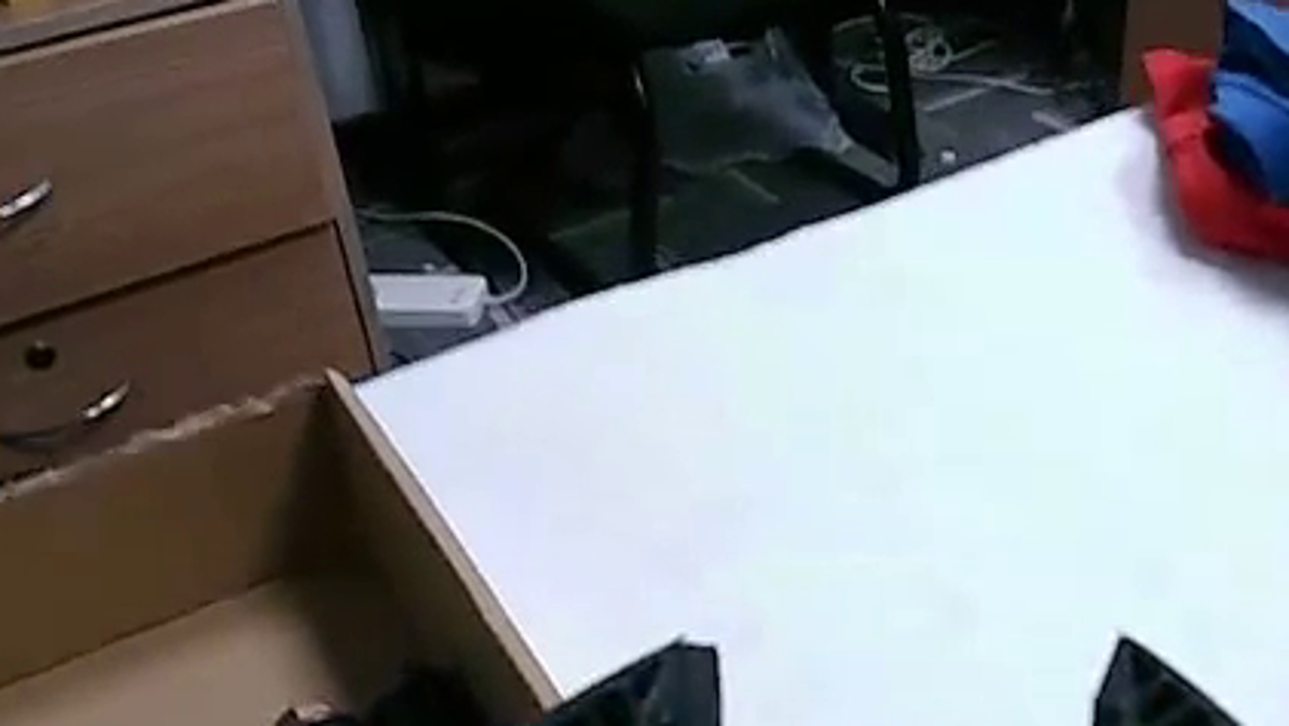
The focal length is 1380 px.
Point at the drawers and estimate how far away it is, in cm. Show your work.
Position in the image: (22, 179)
Edges: (8, 56), (80, 299)
Apparent size = sqrt((80 - 8)**2 + (299 - 56)**2) = 253 px
Actual size ~ 19.2 cm
Distance from the camera = focal length * actual size / apparent size = 1380 * 19.2 / 253 = 104.7 cm
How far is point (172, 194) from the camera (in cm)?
108.0
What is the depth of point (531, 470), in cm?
39.4
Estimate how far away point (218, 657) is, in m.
0.338
